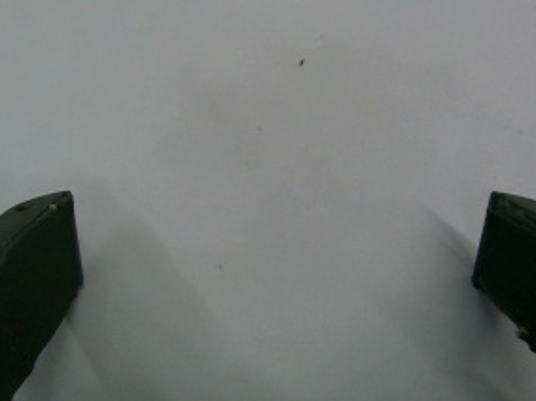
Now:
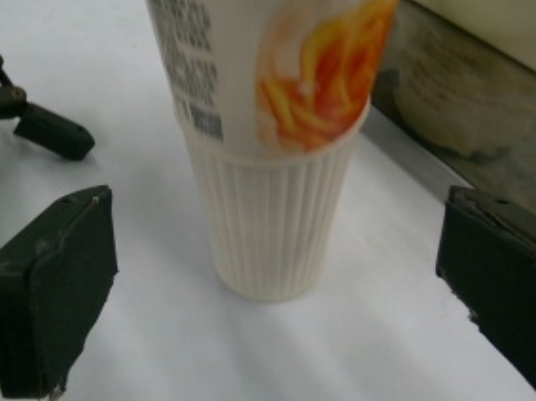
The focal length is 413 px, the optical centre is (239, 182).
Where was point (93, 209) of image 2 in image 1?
on the gripper
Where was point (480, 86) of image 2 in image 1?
out of view
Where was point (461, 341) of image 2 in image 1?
out of view
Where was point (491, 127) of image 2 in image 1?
out of view
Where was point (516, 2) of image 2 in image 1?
out of view
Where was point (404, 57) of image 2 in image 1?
out of view
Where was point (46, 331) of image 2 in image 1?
on the gripper
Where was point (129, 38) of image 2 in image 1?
out of view
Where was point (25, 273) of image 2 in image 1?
on the gripper
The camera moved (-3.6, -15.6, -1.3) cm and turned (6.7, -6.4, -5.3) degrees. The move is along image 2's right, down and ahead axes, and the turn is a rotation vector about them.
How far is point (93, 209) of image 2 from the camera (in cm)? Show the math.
In image 1: it moves with the camera, so can't triangulate
Estimated depth ≈ 8.4 cm
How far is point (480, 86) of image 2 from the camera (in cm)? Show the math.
In image 1: out of view, so can't triangulate
Estimated depth ≈ 18.5 cm
